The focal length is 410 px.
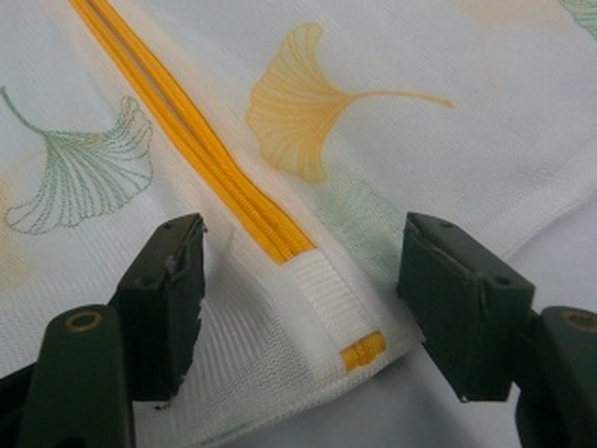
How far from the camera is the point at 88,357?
53 millimetres

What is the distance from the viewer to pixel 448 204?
10.5cm

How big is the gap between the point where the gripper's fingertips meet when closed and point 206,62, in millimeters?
67

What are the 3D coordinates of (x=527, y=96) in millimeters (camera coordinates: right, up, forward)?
(66, 37, 122)

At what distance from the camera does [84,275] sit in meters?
0.091

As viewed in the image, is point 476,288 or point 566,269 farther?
point 566,269

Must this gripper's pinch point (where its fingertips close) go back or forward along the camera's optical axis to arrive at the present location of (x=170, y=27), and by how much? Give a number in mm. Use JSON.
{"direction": "forward", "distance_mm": 25}

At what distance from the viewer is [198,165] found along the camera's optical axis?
0.335ft

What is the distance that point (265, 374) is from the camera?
0.257 ft

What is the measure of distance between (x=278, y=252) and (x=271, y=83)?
60 millimetres

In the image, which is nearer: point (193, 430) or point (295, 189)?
point (193, 430)

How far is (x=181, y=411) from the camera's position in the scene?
3.16 inches

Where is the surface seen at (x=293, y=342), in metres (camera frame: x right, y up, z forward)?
(-0.001, -0.023, 0.078)

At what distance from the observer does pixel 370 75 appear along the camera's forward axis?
12.3cm

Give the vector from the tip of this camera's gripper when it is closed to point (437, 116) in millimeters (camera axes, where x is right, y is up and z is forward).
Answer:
(38, 36, 3)

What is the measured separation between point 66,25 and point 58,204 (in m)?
0.077

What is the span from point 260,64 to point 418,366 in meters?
0.097

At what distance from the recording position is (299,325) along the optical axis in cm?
7.9

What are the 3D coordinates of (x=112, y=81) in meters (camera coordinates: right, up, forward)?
(-0.058, 0.044, 0.121)

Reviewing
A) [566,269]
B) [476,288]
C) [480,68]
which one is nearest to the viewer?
[476,288]

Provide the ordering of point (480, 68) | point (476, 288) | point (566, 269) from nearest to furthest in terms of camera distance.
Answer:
1. point (476, 288)
2. point (566, 269)
3. point (480, 68)

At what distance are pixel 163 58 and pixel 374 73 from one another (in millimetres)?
67

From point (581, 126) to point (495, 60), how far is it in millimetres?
31

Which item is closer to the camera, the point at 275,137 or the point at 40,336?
the point at 40,336

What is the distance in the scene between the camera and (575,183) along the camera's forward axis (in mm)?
107

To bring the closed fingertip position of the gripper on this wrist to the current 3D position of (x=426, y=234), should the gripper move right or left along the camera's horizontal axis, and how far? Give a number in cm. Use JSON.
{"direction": "right", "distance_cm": 2.5}
